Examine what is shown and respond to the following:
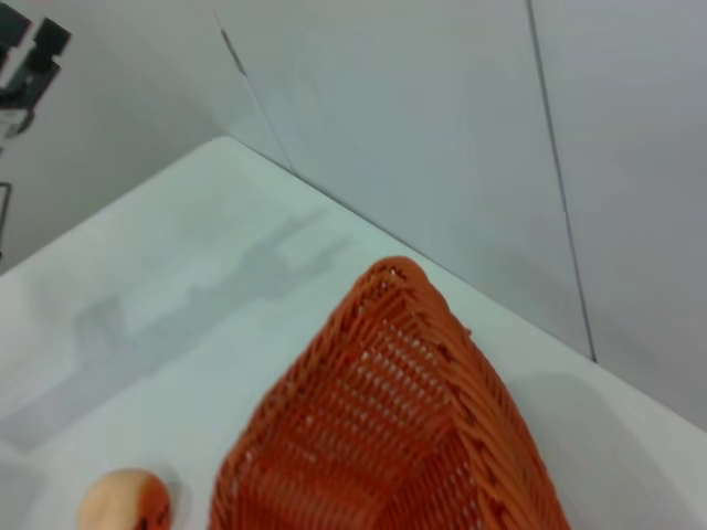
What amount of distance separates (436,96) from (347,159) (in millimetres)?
189

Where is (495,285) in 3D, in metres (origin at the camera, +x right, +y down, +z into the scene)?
(0.097, 0.014, 0.482)

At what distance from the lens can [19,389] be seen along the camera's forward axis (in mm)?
645

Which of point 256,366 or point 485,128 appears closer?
point 485,128

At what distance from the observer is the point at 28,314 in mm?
731

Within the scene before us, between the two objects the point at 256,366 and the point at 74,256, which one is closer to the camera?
the point at 256,366

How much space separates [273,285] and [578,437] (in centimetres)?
31.0

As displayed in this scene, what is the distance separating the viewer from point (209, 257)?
2.236ft

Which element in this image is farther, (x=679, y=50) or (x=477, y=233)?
(x=477, y=233)

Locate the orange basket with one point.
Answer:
[387, 443]

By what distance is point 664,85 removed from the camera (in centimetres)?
25.7

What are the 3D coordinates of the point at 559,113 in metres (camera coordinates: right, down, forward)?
(0.093, -0.072, 0.315)

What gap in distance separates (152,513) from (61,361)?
260 millimetres

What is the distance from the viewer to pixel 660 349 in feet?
1.188

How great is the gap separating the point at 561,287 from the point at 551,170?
9.1 centimetres

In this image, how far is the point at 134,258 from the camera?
734 millimetres

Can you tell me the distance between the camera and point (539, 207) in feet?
1.235

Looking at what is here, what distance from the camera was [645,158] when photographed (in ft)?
0.947
